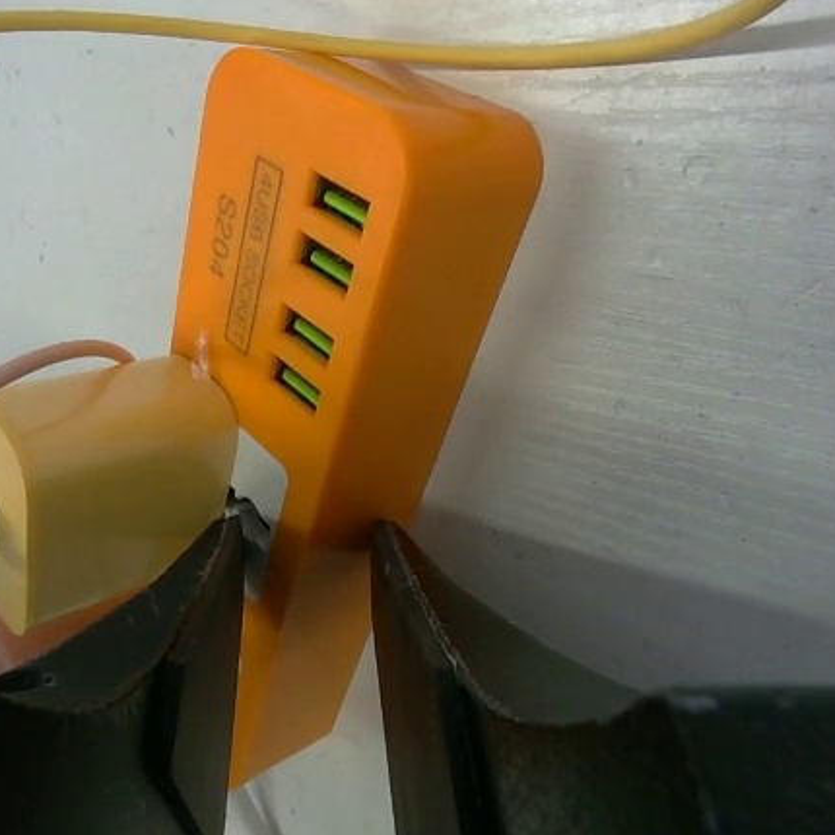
If the camera had to face the yellow plug at (96, 472) squarely, which way would it rotate, left or right?

Left.

Does a tool sliding straight from the socket at (377, 263) to the yellow plug at (96, 472) move toward the image's left edge?

Yes.

